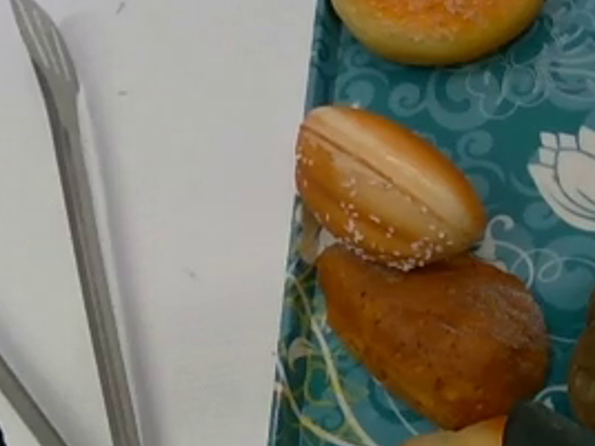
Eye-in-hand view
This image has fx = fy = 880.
Work out whether the spot at pixel (25, 258) or the spot at pixel (500, 349) is the more distant one.
The spot at pixel (25, 258).
Work out whether the spot at pixel (14, 143) or the spot at pixel (325, 431) is the more distant one.
The spot at pixel (14, 143).
Work out whether the spot at pixel (183, 185) or the spot at pixel (360, 398) is the more distant one.
The spot at pixel (183, 185).
camera to the bread roll at (387, 185) distance pls
0.303 meters.
quick q: the darker brown roll at (434, 336) under 0.12 meters from the cam?
No.
distance camera the spot at pixel (422, 316)
0.310 meters.
What's the length of the vector from the bread roll at (387, 185) to the darker brown roll at (434, 336)?
0.055 meters.
